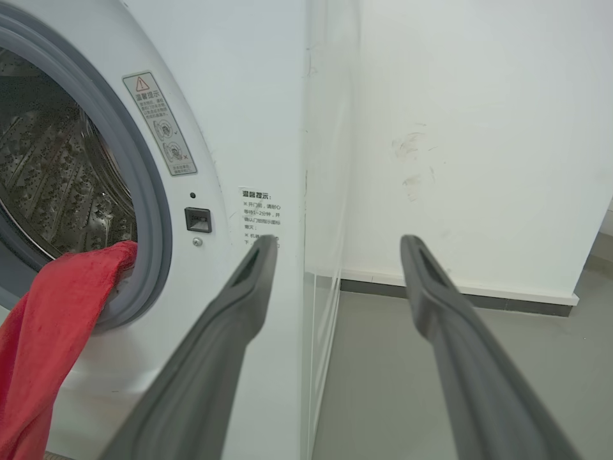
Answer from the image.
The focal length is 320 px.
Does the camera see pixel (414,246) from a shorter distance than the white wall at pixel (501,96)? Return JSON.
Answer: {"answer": true}
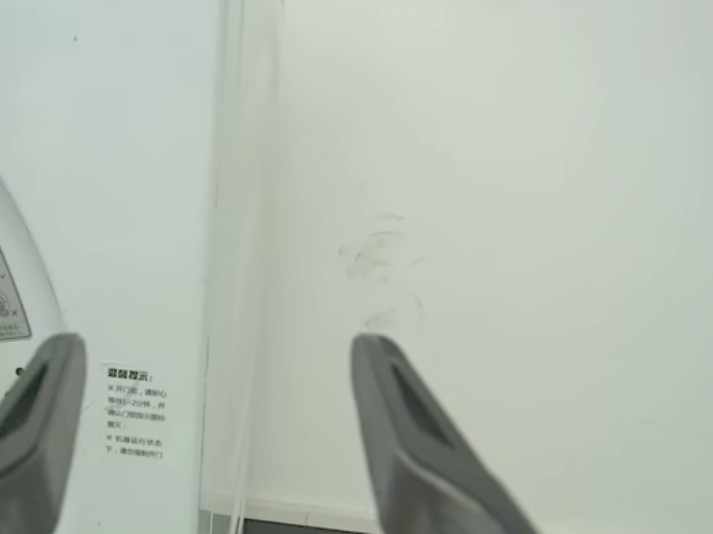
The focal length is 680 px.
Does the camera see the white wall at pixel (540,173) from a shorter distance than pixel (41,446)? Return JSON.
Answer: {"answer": false}
